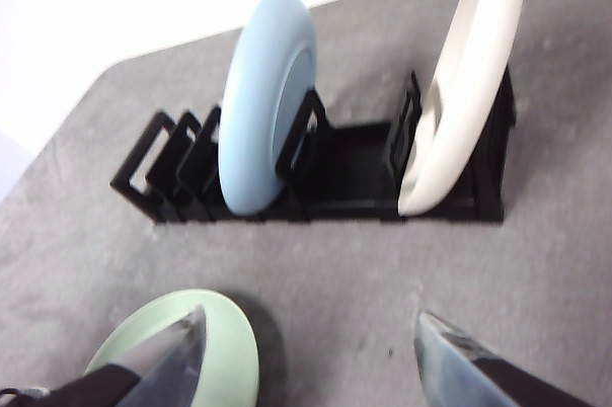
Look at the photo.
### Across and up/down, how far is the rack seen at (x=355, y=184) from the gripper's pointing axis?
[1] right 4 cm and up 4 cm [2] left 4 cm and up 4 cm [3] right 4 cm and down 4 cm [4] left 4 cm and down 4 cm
3

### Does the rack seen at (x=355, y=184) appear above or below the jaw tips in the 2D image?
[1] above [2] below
1

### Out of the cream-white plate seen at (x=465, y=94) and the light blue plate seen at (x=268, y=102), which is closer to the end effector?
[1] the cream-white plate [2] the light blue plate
1

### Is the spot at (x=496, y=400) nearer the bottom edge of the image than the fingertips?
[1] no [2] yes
2

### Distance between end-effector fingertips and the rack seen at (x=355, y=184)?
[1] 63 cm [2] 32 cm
2

